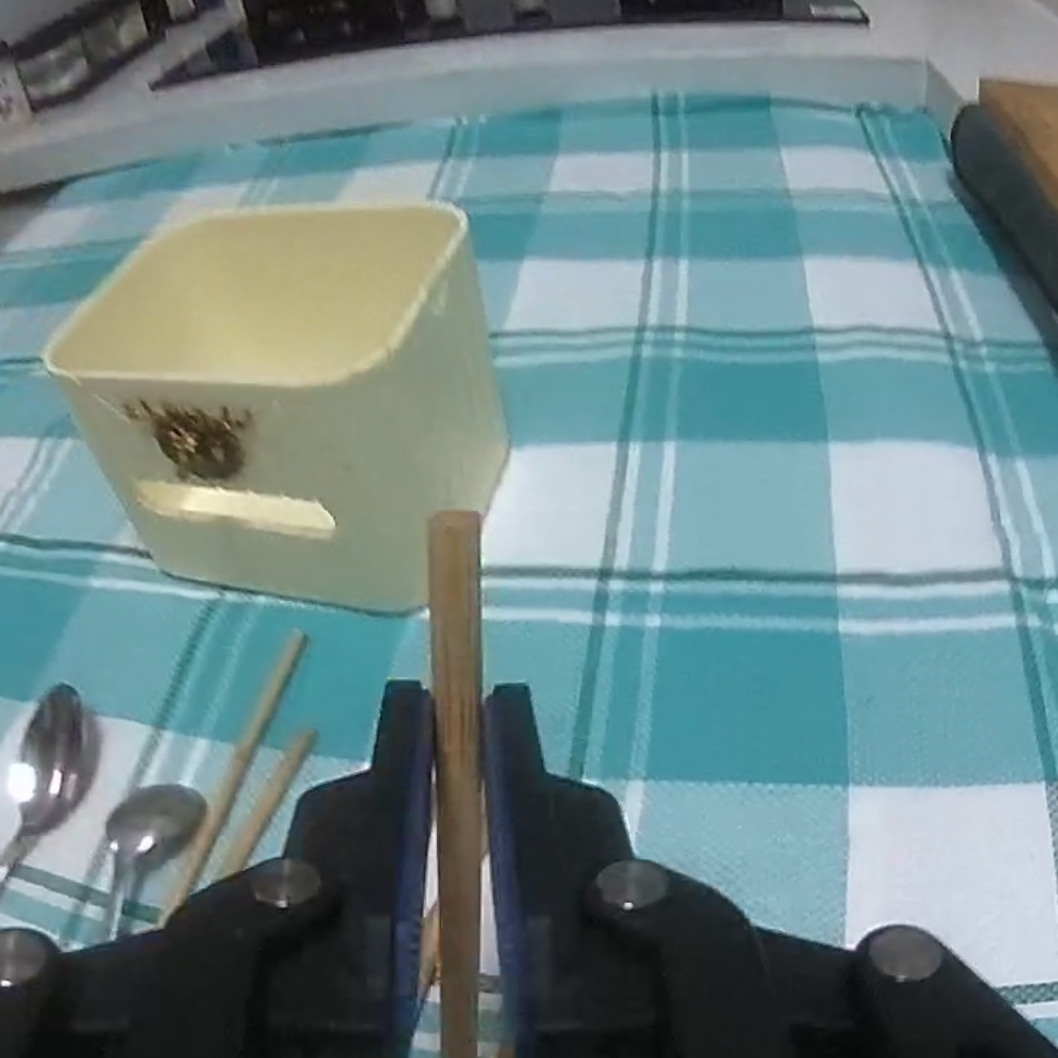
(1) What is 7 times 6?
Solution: 7 times 6 is 42.
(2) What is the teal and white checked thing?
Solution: A tablecloth
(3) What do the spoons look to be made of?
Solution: They look like they are made of shiny metal.
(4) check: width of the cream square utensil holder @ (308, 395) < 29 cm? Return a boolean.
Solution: true
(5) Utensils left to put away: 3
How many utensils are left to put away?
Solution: 3 utensils
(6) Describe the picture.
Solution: A black gripper holds a wooden stick over a teal and white checked cloth, with a cream container, spoons and other thin sticks nearby.
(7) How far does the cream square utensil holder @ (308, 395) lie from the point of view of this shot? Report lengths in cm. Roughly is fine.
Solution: 29 cm
